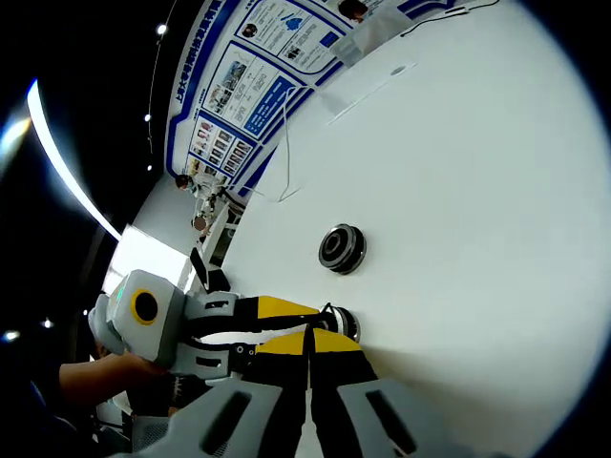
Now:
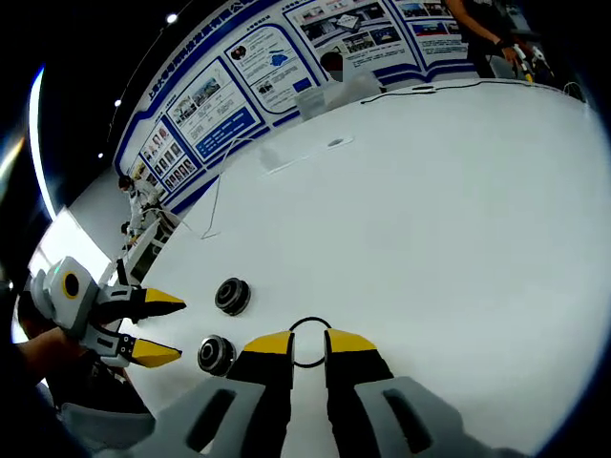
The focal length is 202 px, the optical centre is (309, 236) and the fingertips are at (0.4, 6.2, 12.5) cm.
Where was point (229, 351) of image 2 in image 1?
[351, 323]
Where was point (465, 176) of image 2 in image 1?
out of view
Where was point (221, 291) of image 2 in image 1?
[327, 244]
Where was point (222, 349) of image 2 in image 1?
[342, 322]
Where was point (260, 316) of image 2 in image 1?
[381, 267]
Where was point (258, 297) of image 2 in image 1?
[375, 243]
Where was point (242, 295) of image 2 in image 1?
[357, 244]
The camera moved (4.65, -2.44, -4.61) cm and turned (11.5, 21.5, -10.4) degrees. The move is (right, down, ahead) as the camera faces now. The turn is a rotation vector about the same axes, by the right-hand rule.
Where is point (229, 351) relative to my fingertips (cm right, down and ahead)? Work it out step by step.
In image 1: (351, 323)
Lens distortion: too large to triangulate
Depth by eye: about 15.6 cm
Right of the camera: about -7.5 cm
Down from the camera: about 10.8 cm
From the fingertips = (right, down, depth) - fingertips = (-7.5, 10.8, 15.6) - (0.4, 6.2, 12.5) = (-7.9, 4.6, 3.1) cm
Between the fingers? no
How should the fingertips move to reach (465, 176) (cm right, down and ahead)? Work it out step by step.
In image 1: out of view, so can't triangulate
Depth by eye: about 17.6 cm
Right of the camera: about 18.2 cm
Down from the camera: about -7.1 cm
From the fingertips = (right, down, depth) - fingertips = (18.2, -7.1, 17.6) - (0.4, 6.2, 12.5) = (17.8, -13.3, 5.1) cm
Between the fingers? no
